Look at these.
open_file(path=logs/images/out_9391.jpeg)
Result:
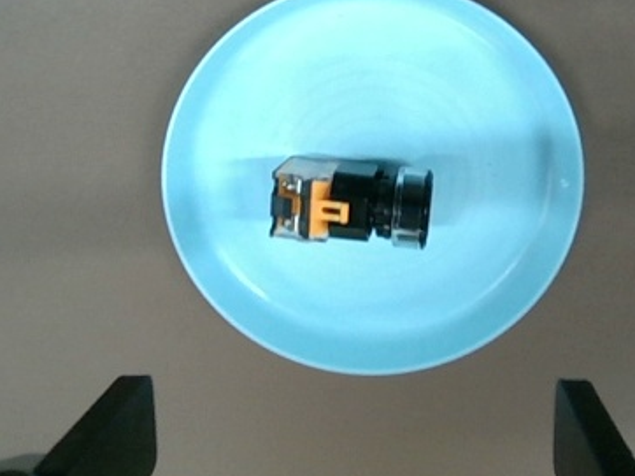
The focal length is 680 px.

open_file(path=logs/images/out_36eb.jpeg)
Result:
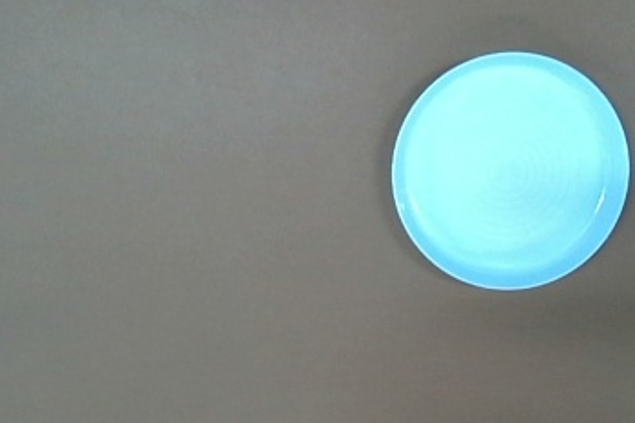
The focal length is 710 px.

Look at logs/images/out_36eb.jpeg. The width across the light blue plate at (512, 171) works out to 19 cm.
